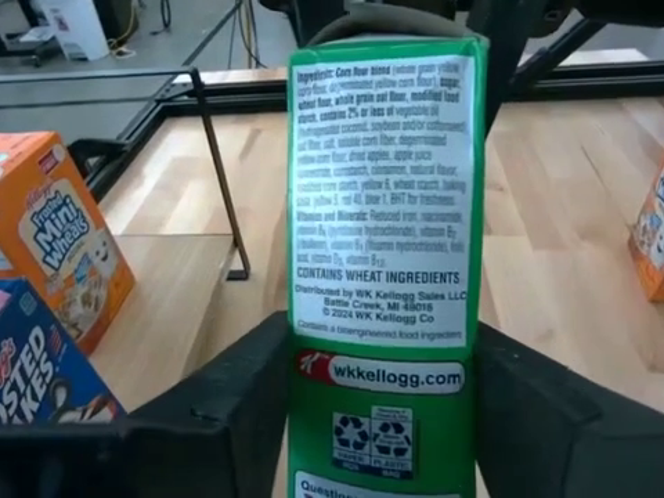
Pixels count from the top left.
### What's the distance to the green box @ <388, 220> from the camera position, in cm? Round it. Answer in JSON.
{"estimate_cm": 9}

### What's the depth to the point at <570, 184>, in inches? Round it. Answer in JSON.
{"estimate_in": 18}

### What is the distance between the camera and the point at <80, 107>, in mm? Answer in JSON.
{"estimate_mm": 2953}

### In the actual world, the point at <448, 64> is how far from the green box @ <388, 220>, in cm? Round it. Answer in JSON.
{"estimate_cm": 3}

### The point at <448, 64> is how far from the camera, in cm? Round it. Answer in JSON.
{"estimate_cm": 8}

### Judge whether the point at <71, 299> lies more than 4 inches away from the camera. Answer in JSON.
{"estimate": true}

